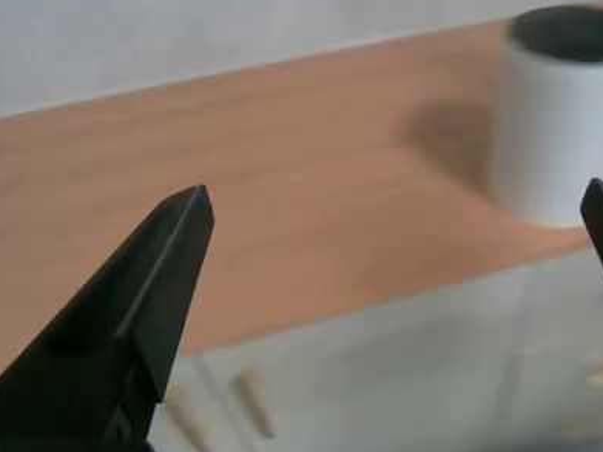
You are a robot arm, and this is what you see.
The distance between the camera and the spot at pixel (253,107) comes out to 33.3 inches.
The depth of the spot at pixel (501,341) is 26.4 inches.
From the lens, the spot at pixel (357,358) is about 23.8 inches away.
Of the spot at pixel (492,372) and the spot at pixel (355,224), the one in front from the camera's view is the spot at pixel (355,224).
Taking the spot at pixel (446,264) as the reference, the spot at pixel (281,162) is farther away by 7.2 inches.
